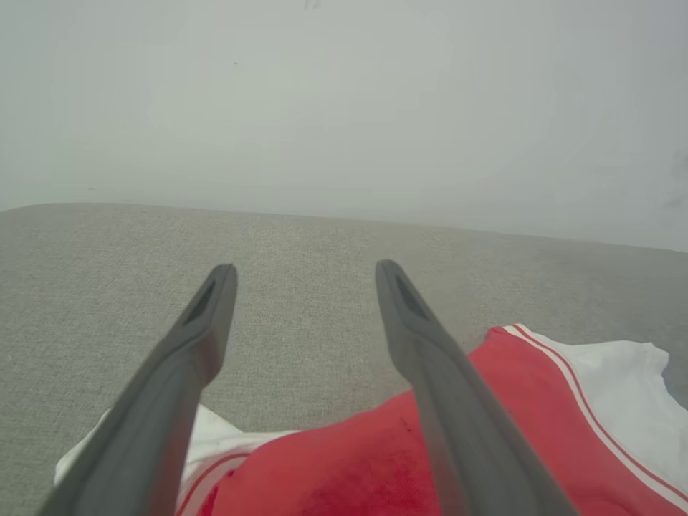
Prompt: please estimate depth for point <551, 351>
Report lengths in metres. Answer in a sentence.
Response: By my estimate, point <551, 351> is 0.281m from the camera.

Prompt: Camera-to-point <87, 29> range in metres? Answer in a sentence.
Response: In camera coordinates, point <87, 29> has a depth of 0.468m.

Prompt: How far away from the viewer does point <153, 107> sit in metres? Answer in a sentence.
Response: Along the camera's viewing axis, point <153, 107> is 0.535m out.

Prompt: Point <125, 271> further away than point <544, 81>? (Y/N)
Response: N

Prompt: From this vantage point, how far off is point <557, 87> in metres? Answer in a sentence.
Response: The image puts point <557, 87> at a depth of 0.567m.

